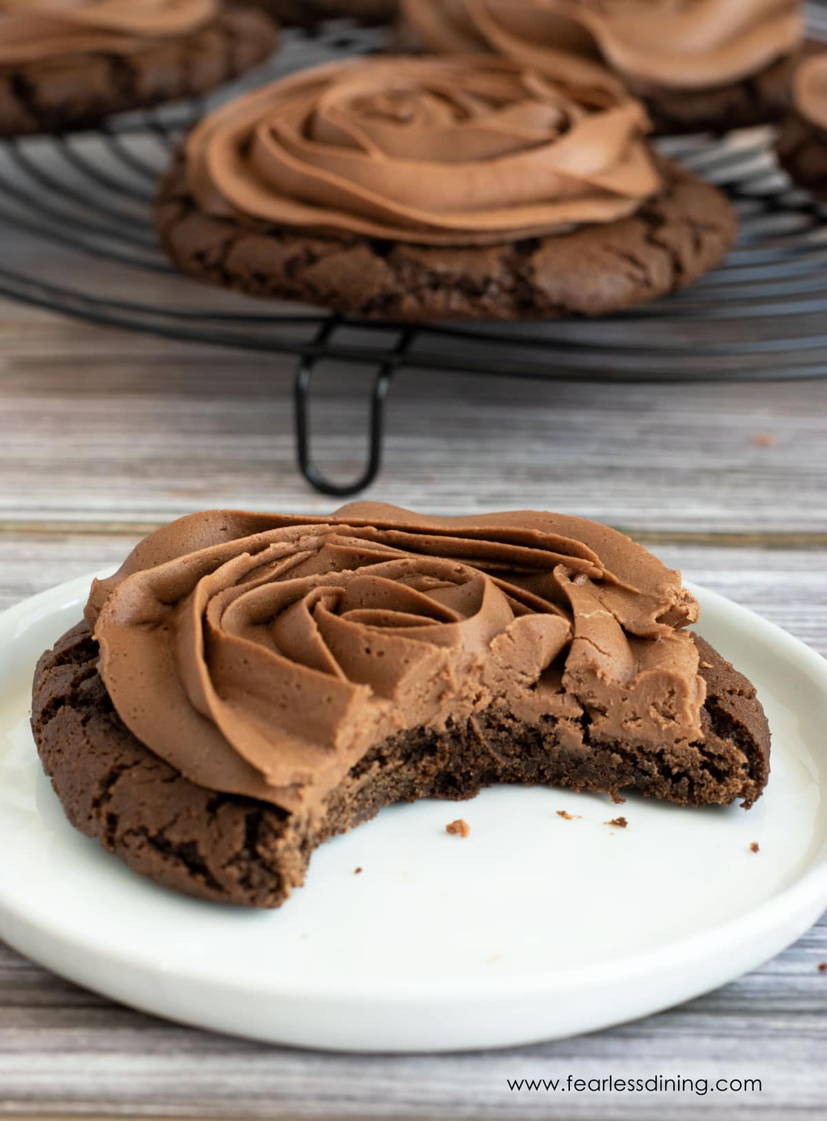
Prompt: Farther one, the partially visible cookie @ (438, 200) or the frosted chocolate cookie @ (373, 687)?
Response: partially visible cookie

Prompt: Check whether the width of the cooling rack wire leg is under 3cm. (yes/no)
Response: Yes

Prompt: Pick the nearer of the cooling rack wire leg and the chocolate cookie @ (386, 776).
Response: chocolate cookie

